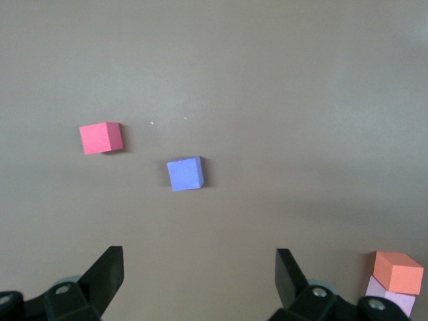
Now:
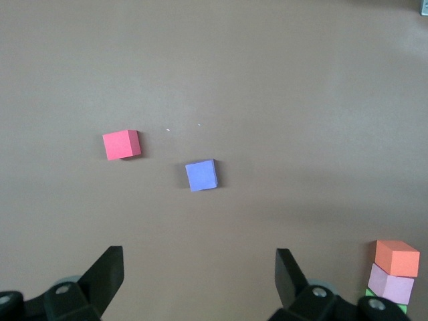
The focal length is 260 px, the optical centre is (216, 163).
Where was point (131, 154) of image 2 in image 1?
[109, 148]
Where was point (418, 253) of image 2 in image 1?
[421, 268]
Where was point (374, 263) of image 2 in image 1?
[372, 276]
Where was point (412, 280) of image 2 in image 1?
[413, 298]
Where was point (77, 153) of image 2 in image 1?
[56, 145]
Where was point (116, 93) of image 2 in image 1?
[96, 82]
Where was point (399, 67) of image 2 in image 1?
[412, 59]
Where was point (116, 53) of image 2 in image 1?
[96, 37]
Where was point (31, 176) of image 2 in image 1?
[7, 168]
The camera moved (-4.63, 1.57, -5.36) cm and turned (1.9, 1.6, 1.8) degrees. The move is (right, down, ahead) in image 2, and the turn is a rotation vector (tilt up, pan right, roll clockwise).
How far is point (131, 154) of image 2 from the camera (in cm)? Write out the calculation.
In image 1: (109, 148)
Lens distortion: small
Corrected for the turn = (109, 148) rotated by (-1.9, -1.6, -1.8) degrees = (100, 160)
Parallax in x = 100 - 131 = -31 px
Pixels from centre = 100 - 216 = -116 px
Depth = (focal length * move right - pixels from centre * move ahead) / parallax = (260 * (-4.63) - (-116) * (-5.36)) / (-31) = (-1203.8 - 621.76) / (-31) = -1825.56 / (-31) = 58.9 cm
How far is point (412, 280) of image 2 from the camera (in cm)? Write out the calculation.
In image 1: (413, 298)
Lens distortion: small
Corrected for the turn = (413, 298) rotated by (-1.9, -1.6, -1.8) degrees = (409, 300)
Parallax in y = 300 - 280 = 20 px
Pixels from centre = 300 - 163 = 137 px
Depth = (focal length * move down - pixels from centre * move ahead) / parallax = (260 * 1.57 - 137 * (-5.36)) / 20 = (408.2 - (-734.32)) / 20 = 1142.52 / 20 = 57.1 cm
